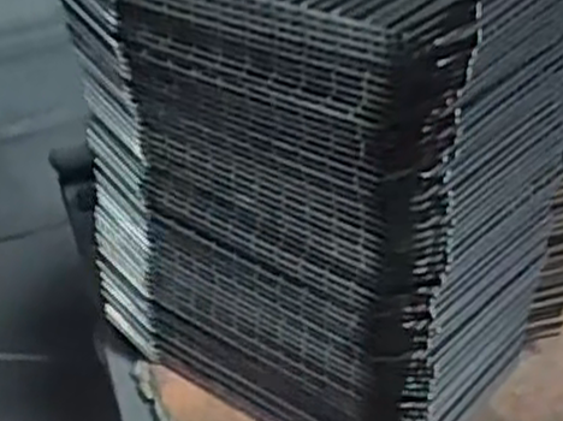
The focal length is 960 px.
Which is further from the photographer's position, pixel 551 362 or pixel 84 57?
pixel 551 362

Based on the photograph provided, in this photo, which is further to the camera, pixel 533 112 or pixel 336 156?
pixel 533 112

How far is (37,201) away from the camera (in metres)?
1.622

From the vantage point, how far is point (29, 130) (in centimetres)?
156.7

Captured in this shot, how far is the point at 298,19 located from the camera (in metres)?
0.535

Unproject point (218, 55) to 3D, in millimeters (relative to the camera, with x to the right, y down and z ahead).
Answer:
(-38, -92, 577)

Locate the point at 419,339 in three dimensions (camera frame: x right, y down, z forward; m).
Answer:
(0.080, 0.075, 0.560)

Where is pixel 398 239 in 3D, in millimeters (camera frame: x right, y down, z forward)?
(66, 17, 549)

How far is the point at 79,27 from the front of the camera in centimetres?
62.3

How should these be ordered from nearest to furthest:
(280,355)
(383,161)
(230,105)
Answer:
(383,161)
(230,105)
(280,355)

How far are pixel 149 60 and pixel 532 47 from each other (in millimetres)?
241

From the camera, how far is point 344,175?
56.4 centimetres

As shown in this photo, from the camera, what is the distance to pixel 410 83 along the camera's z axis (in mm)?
518

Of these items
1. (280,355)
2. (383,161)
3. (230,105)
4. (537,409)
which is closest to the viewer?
(383,161)

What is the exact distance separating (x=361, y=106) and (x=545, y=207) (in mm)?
218

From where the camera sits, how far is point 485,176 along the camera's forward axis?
60.4 cm

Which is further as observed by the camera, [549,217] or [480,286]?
[549,217]

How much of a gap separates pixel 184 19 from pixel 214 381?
28.3 centimetres

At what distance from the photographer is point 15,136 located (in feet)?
5.110

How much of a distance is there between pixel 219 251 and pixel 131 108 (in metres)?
0.113

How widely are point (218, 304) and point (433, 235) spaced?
195 millimetres

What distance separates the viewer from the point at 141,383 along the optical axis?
0.752 meters

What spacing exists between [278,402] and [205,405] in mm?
71
